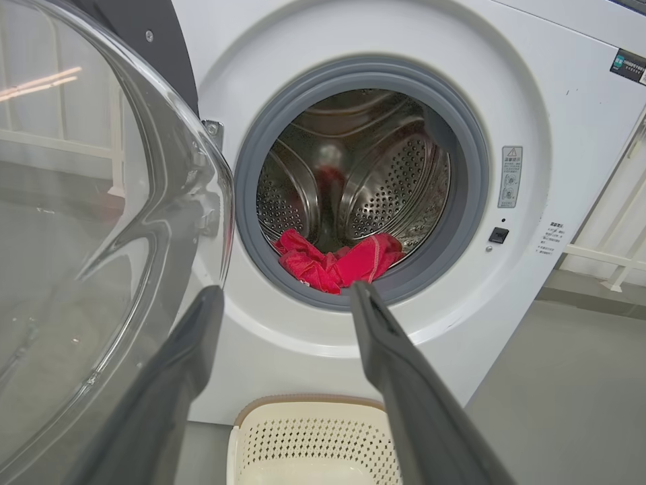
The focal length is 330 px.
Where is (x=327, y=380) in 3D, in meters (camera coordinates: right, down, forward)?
(0.006, 0.214, 0.517)

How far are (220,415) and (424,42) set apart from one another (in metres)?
0.596

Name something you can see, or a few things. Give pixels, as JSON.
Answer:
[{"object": "wide-open washing machine door", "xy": [35, 203]}]

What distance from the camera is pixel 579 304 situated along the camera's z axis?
1315 millimetres

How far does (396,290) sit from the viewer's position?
1.567ft

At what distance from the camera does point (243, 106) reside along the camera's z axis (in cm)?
34.4

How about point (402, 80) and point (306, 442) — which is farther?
point (306, 442)

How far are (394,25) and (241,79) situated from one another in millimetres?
164

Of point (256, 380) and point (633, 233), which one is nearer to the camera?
point (256, 380)

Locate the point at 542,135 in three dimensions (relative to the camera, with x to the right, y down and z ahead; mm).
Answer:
(250, -122, 387)

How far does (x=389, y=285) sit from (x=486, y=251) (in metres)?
0.137

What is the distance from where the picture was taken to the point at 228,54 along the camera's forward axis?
0.309 meters

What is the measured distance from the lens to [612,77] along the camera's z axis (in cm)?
36.1

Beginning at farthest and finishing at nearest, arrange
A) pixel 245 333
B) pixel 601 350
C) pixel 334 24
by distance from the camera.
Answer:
1. pixel 601 350
2. pixel 245 333
3. pixel 334 24

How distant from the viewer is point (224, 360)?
0.479m

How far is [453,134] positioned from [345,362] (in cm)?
34.8

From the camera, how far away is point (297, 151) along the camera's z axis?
67.6 centimetres

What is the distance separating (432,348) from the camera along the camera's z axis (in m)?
0.506
